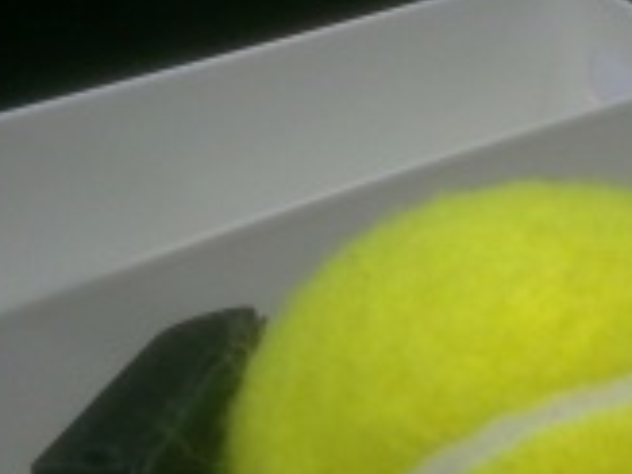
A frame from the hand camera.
I need to know if the spot at pixel column 198, row 159 is closer than 0.5m to the camera. (yes/no)
Yes.

Judge whether the spot at pixel column 610, row 105 lies more than 0.2m away from the camera. (yes/no)
Yes.

What's the camera's distance to the spot at pixel column 52, row 217 in meters?
0.287

How far would I have to move to get from the spot at pixel column 198, row 159 to the spot at pixel column 52, row 217 in a straight line in meters?
0.050

